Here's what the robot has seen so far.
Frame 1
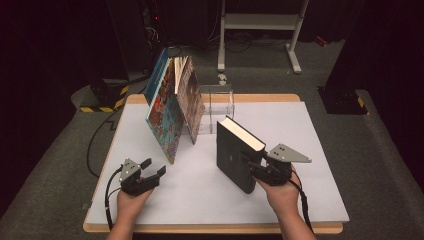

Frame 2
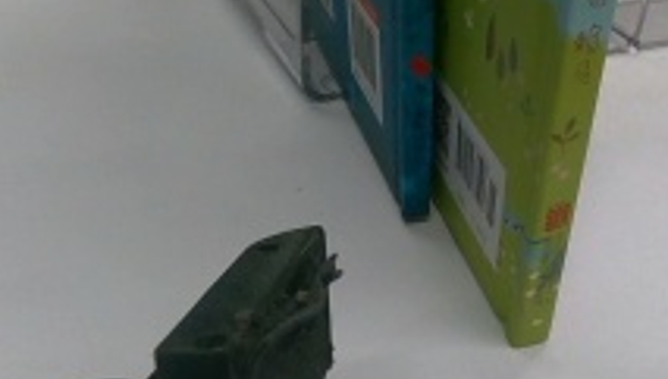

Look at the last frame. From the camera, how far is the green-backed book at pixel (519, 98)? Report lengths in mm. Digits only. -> 133
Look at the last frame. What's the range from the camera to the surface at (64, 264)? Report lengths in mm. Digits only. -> 186
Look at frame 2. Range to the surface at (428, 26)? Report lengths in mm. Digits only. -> 165
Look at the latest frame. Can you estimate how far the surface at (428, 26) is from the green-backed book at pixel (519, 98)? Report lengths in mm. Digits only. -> 41
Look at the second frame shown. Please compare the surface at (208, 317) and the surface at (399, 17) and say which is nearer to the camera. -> surface at (208, 317)
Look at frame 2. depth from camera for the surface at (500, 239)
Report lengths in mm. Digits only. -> 158
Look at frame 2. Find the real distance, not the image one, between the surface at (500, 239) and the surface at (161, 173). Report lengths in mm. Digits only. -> 109
